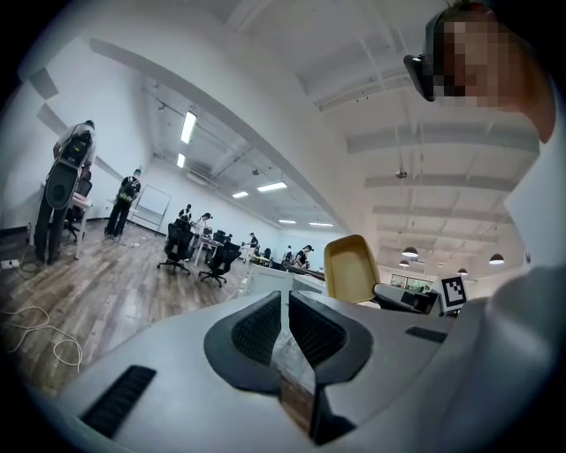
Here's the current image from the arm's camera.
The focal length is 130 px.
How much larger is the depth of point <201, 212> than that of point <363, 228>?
1.4 metres

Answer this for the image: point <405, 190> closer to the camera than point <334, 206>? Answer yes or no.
no

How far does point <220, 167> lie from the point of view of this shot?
4.7 metres

